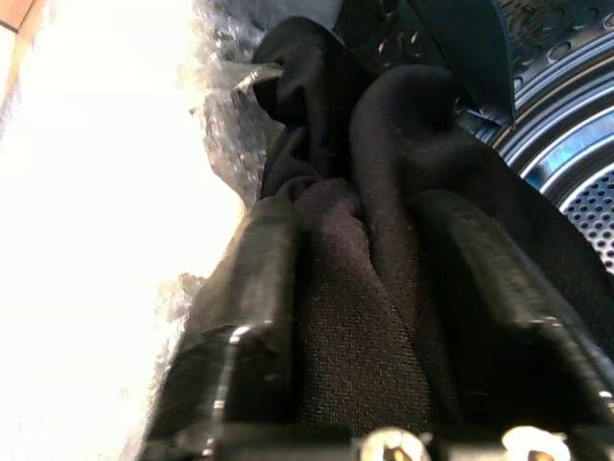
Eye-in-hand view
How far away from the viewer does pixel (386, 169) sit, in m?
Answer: I'd estimate 0.102 m.
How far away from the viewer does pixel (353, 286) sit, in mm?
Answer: I'd say 77 mm.
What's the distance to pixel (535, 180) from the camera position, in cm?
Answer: It's roughly 54.0 cm from the lens.
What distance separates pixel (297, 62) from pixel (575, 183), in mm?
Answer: About 532 mm.
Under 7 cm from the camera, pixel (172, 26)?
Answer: Nope
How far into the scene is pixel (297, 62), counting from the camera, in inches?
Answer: I'd say 5.1 in.
